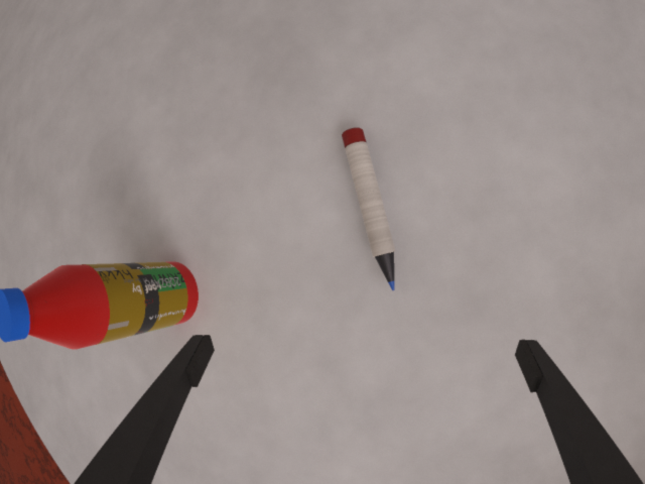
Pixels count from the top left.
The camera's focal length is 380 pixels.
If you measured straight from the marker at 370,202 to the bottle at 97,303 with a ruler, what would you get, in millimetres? About 189 mm
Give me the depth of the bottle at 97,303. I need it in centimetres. About 20.6 cm
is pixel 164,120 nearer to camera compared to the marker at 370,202 No
